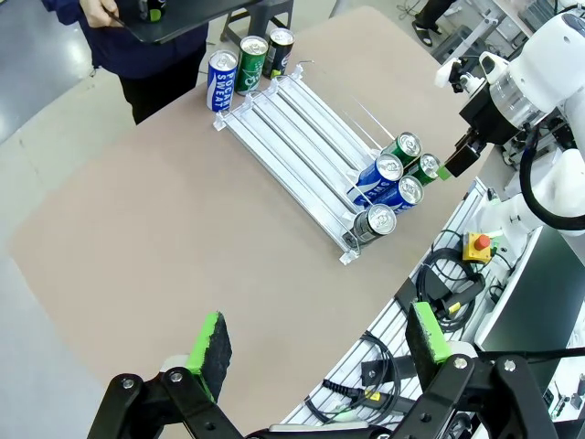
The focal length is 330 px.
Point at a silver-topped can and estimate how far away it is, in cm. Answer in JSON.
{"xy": [375, 223], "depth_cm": 52.1}
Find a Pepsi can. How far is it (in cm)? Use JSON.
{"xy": [407, 194], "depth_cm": 53.1}
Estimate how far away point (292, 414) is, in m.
0.646
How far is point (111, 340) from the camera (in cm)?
48.3
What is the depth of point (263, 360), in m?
0.539
